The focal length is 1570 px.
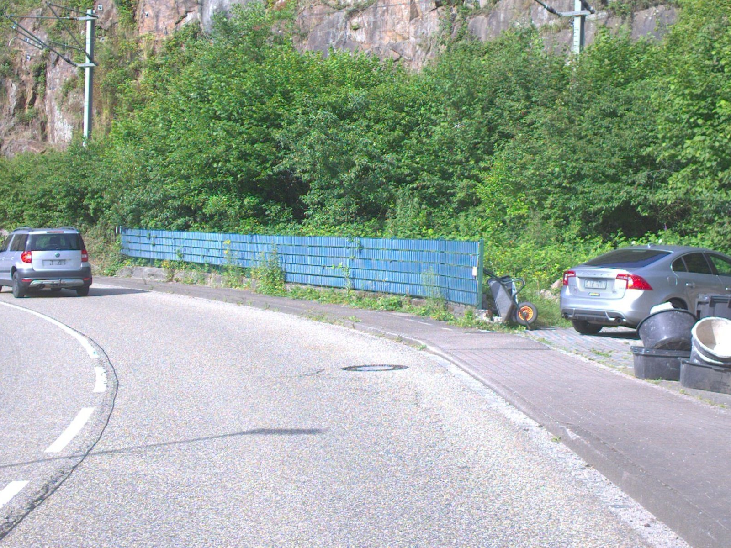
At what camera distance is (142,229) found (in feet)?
148

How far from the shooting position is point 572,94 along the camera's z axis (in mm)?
35246

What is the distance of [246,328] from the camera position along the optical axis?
25.5m

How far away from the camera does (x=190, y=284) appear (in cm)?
3912

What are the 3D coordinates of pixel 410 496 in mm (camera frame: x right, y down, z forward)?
(275, 1341, 9525)

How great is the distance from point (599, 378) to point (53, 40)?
53.9 metres

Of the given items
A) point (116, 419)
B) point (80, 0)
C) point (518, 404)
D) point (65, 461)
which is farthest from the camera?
point (80, 0)

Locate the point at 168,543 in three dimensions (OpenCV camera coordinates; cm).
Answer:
(-102, 138, 808)

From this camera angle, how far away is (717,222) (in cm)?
3150

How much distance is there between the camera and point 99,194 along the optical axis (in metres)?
50.3

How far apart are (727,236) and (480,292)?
581cm

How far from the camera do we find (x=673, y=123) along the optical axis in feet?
99.3

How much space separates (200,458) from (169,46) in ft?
175

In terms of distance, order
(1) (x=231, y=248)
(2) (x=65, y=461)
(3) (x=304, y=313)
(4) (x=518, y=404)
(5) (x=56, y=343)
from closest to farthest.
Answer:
1. (2) (x=65, y=461)
2. (4) (x=518, y=404)
3. (5) (x=56, y=343)
4. (3) (x=304, y=313)
5. (1) (x=231, y=248)

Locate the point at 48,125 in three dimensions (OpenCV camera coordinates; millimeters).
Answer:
(-13638, -6328, 67065)

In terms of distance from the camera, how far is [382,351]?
68.2ft

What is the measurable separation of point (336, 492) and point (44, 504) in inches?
70.3

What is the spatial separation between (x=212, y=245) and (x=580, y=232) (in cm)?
1096

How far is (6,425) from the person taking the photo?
13.4 metres

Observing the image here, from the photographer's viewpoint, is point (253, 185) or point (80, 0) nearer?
point (253, 185)

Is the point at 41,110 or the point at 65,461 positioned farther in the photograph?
the point at 41,110

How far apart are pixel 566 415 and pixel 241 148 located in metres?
28.4
